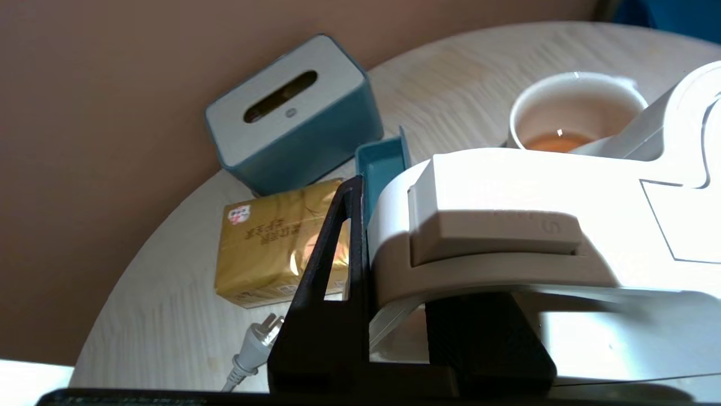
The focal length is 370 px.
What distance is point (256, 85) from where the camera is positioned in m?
0.390

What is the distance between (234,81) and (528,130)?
0.314 meters

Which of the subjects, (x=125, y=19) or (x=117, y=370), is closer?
(x=125, y=19)

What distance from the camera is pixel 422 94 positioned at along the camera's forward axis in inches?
18.81

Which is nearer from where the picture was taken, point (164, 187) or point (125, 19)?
point (125, 19)

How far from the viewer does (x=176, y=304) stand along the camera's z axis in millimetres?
439

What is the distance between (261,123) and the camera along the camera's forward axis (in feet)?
1.160

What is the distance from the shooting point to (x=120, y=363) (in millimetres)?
419

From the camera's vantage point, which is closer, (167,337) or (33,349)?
(167,337)

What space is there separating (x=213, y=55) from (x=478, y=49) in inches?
12.77

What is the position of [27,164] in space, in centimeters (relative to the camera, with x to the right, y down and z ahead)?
(-33.3, -4.2, 36.0)

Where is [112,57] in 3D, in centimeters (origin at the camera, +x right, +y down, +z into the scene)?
(-23.1, -13.9, 33.5)

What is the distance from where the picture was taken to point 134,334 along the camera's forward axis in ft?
1.427

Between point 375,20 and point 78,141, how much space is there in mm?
358

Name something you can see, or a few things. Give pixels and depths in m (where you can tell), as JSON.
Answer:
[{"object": "blue box", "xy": [293, 132], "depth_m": 0.341}, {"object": "gold packet", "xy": [276, 242]}, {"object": "kettle", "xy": [507, 225]}]

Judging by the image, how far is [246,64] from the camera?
0.405 metres

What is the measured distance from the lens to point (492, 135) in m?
0.421

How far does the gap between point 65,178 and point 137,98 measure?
0.120 metres
